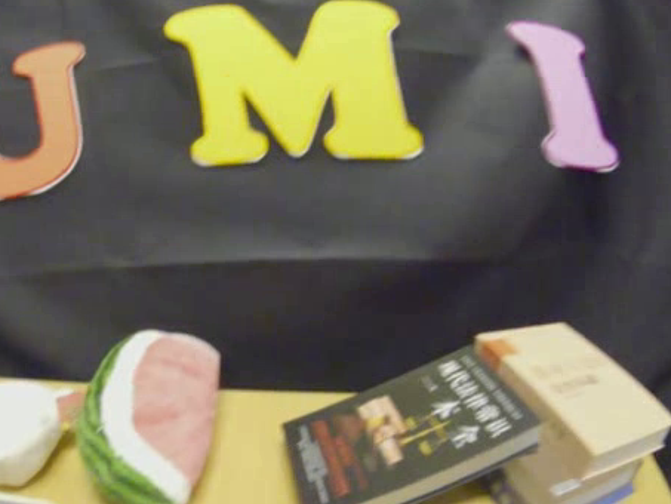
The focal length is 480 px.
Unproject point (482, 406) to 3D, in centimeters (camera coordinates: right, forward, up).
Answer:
(16.8, 46.9, -16.7)

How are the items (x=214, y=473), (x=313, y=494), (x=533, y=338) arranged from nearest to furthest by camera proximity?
(x=313, y=494) → (x=214, y=473) → (x=533, y=338)

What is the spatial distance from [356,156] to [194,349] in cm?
41.5

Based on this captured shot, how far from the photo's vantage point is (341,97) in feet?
2.37

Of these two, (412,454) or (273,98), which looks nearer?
(412,454)

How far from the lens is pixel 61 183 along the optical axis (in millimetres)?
693

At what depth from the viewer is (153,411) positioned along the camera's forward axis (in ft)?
1.40

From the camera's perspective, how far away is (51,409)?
470mm

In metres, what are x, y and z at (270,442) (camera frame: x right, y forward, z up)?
(-0.072, 0.559, -0.273)

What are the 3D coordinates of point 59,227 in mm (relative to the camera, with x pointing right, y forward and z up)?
(-449, 705, 63)

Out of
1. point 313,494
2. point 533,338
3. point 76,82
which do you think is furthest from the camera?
point 76,82

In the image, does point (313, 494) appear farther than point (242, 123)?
No

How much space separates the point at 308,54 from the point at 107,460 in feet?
2.31

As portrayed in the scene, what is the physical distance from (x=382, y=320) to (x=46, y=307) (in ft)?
1.93

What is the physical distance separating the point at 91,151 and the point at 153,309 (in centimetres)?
32.2

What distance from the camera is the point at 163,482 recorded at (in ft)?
1.21

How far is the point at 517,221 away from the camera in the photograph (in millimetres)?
777

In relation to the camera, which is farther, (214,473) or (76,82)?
(76,82)

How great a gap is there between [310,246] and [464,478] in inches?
18.02

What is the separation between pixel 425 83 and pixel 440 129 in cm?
8.8

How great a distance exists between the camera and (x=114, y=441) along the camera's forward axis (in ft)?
1.26

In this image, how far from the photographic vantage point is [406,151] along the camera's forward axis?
29.42 inches

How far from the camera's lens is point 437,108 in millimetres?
741
